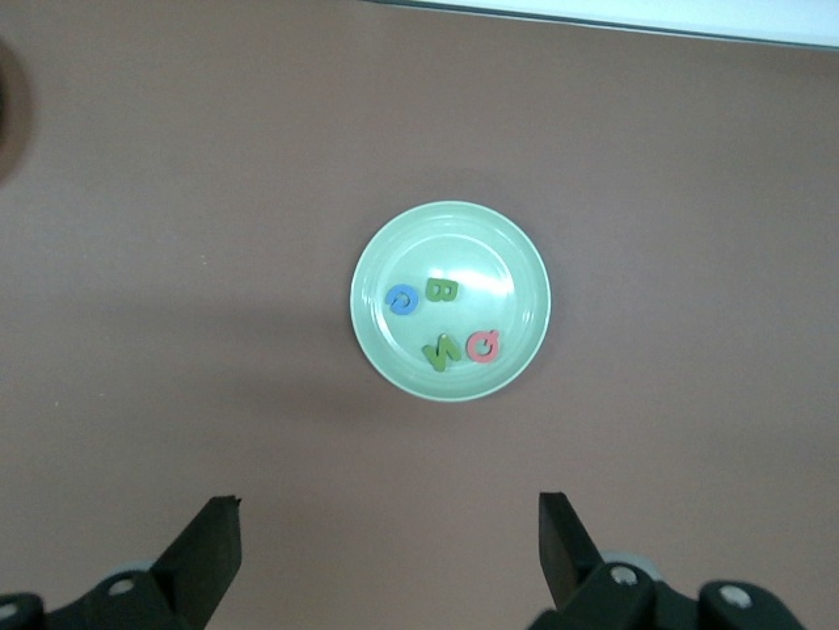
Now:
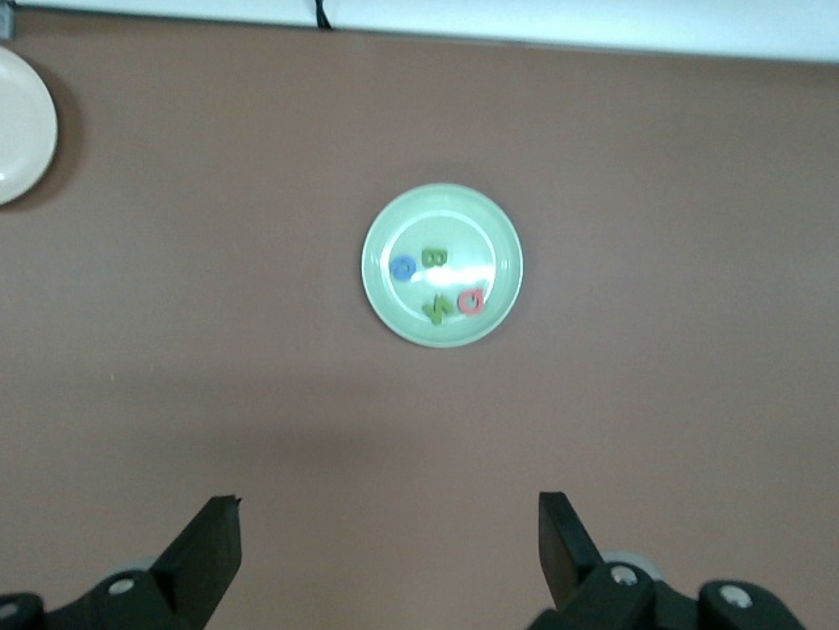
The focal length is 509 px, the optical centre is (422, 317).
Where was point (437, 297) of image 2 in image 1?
[441, 338]
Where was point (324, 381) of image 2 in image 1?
[300, 427]
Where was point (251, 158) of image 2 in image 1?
[227, 153]
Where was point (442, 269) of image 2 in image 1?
[450, 304]
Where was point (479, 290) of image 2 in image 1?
[494, 332]
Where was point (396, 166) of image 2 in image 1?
[402, 172]
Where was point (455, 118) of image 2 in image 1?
[479, 116]
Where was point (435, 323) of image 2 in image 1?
[438, 370]
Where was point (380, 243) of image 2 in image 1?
[376, 268]
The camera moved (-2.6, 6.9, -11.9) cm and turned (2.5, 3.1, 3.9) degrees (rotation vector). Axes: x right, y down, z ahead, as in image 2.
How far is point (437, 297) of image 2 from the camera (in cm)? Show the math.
Same point in image 1: (441, 338)
Lens distortion: small
Without the rotation = (441, 338) rotated by (-2.5, -3.1, -3.9) degrees = (416, 360)
Disparity in y = 360 - 297 = 63 px
Pixels from centre = 360 - 317 = 43 px
Depth = (focal length * move down - pixels from centre * move ahead) / disparity = (509 * 6.9 - 43 * (-11.9)) / 63 = (3512.1 - (-511.7)) / 63 = 4023.8 / 63 = 63.9 cm
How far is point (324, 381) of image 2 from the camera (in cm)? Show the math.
Same point in image 1: (300, 427)
Lens distortion: small
Without the rotation = (300, 427) rotated by (-2.5, -3.1, -3.9) degrees = (278, 461)
Disparity in y = 461 - 381 = 80 px
Pixels from centre = 461 - 317 = 144 px
Depth = (focal length * move down - pixels from centre * move ahead) / disparity = (509 * 6.9 - 144 * (-11.9)) / 80 = (3512.1 - (-1713.6)) / 80 = 5225.7 / 80 = 65.3 cm
